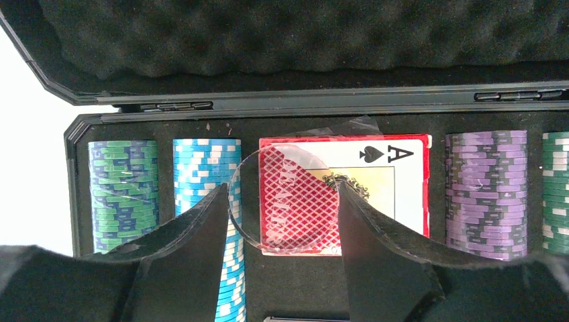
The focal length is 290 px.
Input: Camera distance of the surface at (x=315, y=98)?
Output: 15.9 cm
Input: distance camera the surface at (x=238, y=129)
Output: 16.7 cm
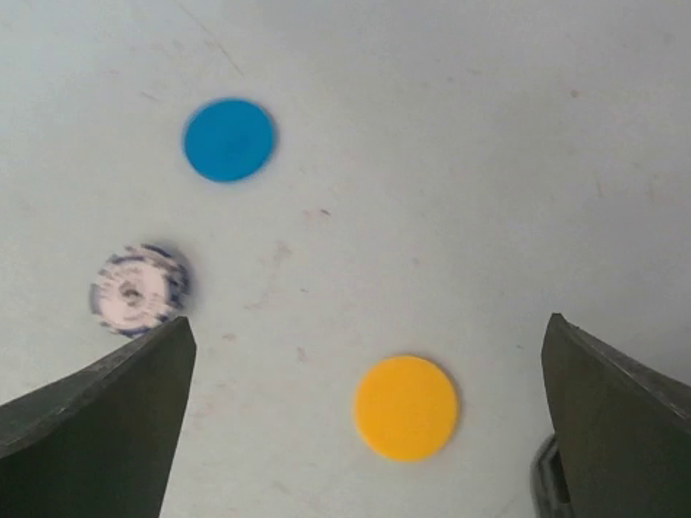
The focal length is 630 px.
Input: Camera distance of the surface at (x=365, y=28)?
Output: 37.1 cm
Input: distance camera the surface at (x=665, y=45)
Output: 35.7 cm
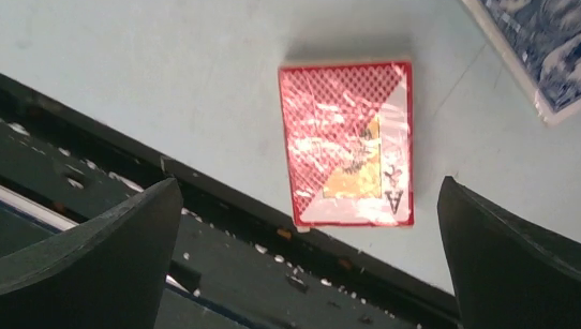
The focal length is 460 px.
Input: Camera distance of the surface at (x=83, y=14)?
Output: 25.0 cm
Input: distance camera the surface at (x=72, y=95)
Output: 27.3 cm
